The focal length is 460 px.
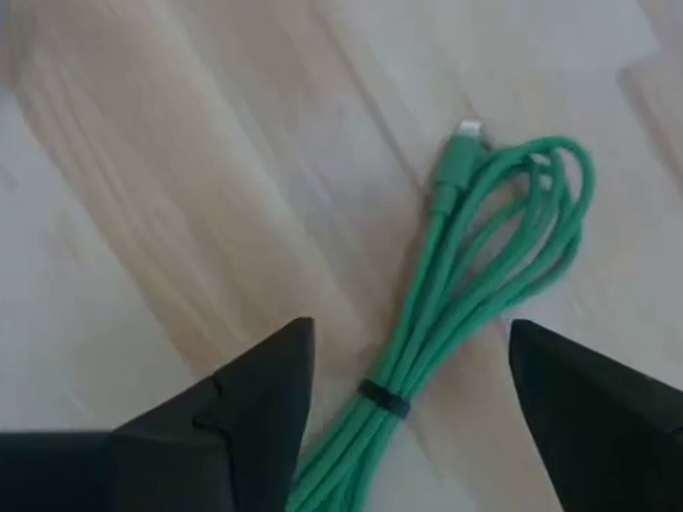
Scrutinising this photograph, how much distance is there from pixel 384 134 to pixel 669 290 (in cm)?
9.9

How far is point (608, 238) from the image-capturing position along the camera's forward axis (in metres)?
0.13

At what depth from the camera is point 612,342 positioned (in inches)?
5.21

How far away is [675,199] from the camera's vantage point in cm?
13.7

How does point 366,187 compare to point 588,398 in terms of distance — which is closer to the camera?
point 588,398

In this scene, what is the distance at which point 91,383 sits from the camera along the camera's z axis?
0.364 feet

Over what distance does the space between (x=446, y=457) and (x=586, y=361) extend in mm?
59

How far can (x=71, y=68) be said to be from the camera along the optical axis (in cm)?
11.2

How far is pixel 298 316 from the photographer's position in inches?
4.68

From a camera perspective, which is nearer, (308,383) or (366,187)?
(308,383)

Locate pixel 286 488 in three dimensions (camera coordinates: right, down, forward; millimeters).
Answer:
(-10, 44, 87)

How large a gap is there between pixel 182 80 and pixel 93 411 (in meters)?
0.08

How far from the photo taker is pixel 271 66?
0.12 metres

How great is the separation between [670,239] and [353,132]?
0.10 meters

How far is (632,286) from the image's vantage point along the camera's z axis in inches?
5.28

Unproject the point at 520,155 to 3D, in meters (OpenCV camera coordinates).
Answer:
(0.048, -0.027, 0.122)
